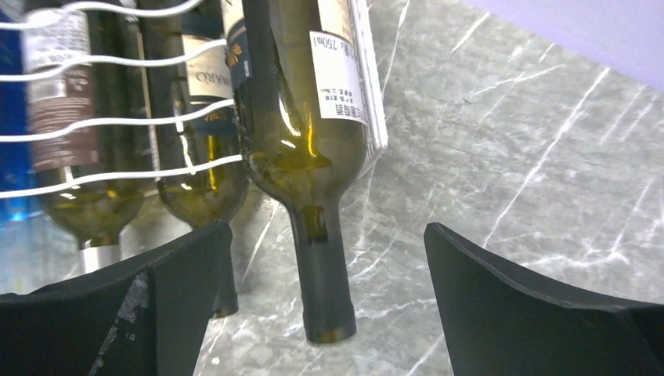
<question>Checking alignment with the wine bottle at pixel (93, 207): does the arm go left or right? Reply in plain English.</question>
<answer>Easy: left.</answer>
<question>Along the gripper's axis, how far is the wine bottle at pixel (93, 207) ahead of the jaws? Reply in plain English.</question>
<answer>I'd say 76 millimeters.</answer>
